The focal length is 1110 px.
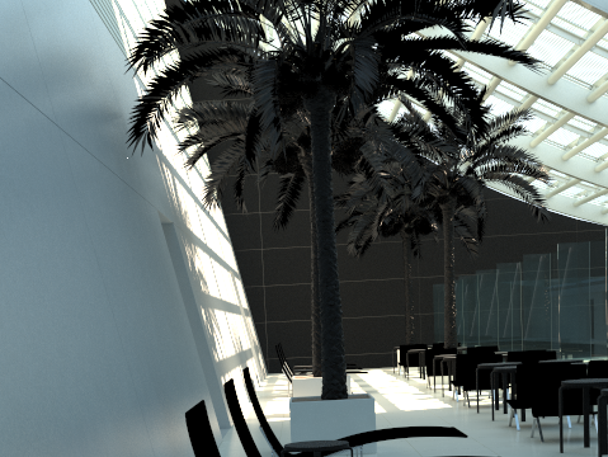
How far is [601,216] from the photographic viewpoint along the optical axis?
124 feet

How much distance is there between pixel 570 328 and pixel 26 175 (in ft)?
42.5

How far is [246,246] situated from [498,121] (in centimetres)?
1361

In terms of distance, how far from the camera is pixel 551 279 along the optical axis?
70.0ft

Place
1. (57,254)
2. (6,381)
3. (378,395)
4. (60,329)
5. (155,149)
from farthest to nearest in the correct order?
1. (378,395)
2. (155,149)
3. (57,254)
4. (60,329)
5. (6,381)

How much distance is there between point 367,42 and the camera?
12548 mm

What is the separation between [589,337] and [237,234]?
20981 mm

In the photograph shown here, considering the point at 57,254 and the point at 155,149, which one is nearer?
the point at 57,254

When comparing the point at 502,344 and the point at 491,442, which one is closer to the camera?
the point at 491,442

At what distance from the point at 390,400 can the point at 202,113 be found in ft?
22.1

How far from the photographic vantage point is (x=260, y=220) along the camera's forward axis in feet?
126

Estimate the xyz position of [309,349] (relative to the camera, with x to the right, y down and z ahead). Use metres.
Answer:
(0.18, 4.09, 37.94)

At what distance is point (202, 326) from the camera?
17.3m

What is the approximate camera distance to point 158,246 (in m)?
14.1

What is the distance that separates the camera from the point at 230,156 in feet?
62.7

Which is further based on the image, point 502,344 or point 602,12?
point 502,344

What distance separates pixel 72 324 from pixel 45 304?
668mm

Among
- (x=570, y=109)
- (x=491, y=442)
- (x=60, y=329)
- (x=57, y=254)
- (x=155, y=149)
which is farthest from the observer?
(x=570, y=109)

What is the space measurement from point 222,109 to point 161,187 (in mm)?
2249

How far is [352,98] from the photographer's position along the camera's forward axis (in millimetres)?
11642

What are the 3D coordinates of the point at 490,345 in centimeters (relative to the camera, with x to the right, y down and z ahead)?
(419, 262, 2506)

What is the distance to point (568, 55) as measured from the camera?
24568 millimetres

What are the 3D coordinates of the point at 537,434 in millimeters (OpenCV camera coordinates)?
(2970, 2581, 13939)
